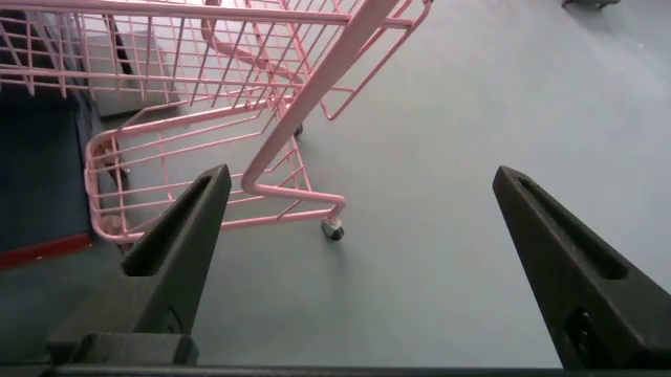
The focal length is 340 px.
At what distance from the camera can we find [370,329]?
0.998m

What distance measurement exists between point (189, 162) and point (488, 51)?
1.469m

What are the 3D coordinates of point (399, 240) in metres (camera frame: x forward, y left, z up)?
(1.141, -0.211, -0.162)

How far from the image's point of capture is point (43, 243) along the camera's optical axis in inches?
28.50

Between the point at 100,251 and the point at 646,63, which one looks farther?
the point at 646,63

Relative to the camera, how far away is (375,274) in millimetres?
1068

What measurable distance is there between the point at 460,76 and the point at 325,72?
1352 millimetres

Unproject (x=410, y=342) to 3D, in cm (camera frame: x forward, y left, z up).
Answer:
(101.5, -21.8, -44.4)

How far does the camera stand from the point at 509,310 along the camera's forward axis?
3.786 feet

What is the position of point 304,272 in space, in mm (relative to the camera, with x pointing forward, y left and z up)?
(1005, 90, -236)

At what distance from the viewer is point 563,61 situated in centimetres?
185.2

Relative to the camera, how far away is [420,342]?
3.363 ft

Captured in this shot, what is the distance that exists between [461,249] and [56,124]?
121.2 centimetres

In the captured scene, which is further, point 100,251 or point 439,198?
point 439,198

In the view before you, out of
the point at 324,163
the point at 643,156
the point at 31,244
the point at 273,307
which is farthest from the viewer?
the point at 643,156

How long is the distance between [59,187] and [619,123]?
232.4 cm

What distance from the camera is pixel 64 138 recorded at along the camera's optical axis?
804mm

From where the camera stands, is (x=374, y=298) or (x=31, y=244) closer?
(x=31, y=244)

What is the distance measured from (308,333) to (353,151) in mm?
614

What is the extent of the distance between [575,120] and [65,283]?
2.068 metres

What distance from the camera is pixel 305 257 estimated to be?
102.4 centimetres

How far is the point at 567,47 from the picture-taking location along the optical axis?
1.918 meters

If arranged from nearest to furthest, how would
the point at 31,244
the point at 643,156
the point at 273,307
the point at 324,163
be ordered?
the point at 31,244
the point at 273,307
the point at 324,163
the point at 643,156
